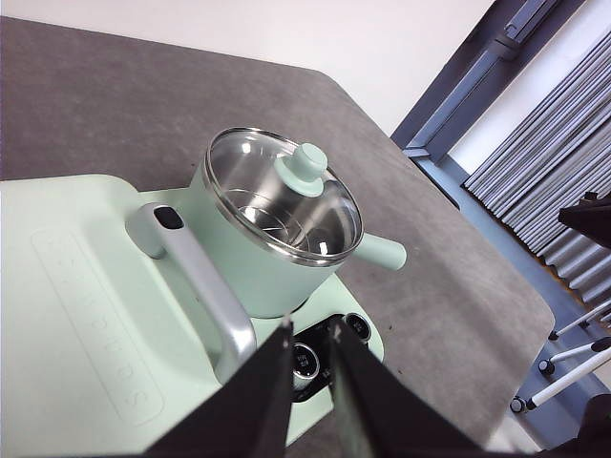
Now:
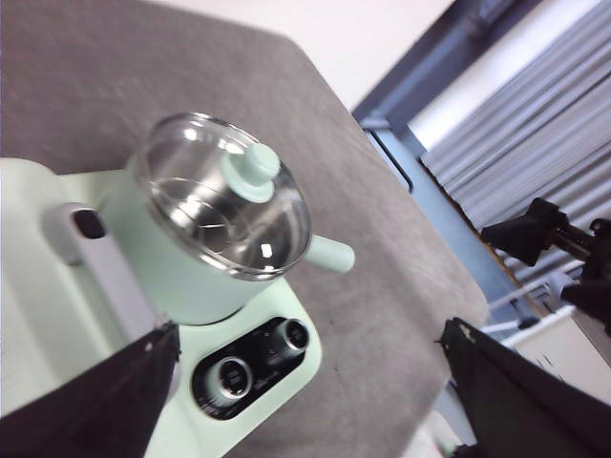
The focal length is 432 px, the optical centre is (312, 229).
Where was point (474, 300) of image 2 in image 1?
[537, 309]
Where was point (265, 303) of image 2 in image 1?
[325, 300]
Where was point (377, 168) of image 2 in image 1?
[420, 184]
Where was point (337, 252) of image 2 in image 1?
[388, 248]
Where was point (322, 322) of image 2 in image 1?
[380, 327]
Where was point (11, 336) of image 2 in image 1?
[108, 316]
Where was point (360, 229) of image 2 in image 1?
[409, 240]
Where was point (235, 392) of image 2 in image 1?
[305, 374]
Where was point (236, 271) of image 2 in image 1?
[298, 257]
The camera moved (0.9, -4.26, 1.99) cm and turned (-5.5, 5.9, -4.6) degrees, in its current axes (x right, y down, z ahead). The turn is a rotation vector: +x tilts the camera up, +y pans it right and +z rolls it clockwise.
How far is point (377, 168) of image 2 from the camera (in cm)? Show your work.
In image 1: (420, 184)
Lens distortion: small
Corrected for the turn = (420, 184) rotated by (5.5, -5.9, 4.6) degrees = (380, 150)
Parallax in y = 150 − 168 = -18 px
Pixels from centre = 150 − 229 = -79 px
Depth = (focal length × move down − pixels from centre × move ahead) ÷ parallax = (432 × (-4.26) − (-79) × 1.99) ÷ (-18) = (-1840.32 − (-157.21)) ÷ (-18) = -1683.11 ÷ (-18) = 93.5 cm
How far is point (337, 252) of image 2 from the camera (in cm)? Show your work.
In image 1: (388, 248)
Lens distortion: small
Corrected for the turn = (388, 248) rotated by (5.5, -5.9, 4.6) degrees = (343, 211)
Parallax in y = 211 − 252 = -41 px
Pixels from centre = 211 − 229 = -18 px
Depth = (focal length × move down − pixels from centre × move ahead) ÷ parallax = (432 × (-4.26) − (-18) × 1.99) ÷ (-41) = (-1840.32 − (-35.82)) ÷ (-41) = -1804.5 ÷ (-41) = 44.0 cm
